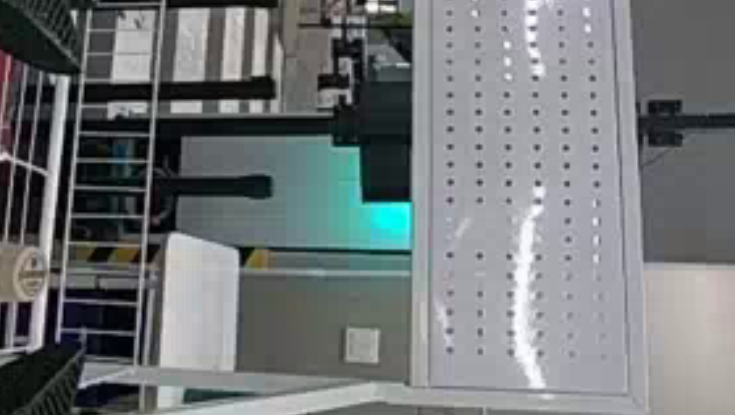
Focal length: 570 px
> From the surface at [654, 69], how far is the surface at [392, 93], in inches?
87.7 in
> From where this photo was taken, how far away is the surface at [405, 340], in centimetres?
210.9 cm
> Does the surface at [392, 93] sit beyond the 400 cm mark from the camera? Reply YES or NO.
NO
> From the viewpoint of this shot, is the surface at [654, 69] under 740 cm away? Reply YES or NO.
YES
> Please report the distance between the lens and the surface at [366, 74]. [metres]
9.885 m
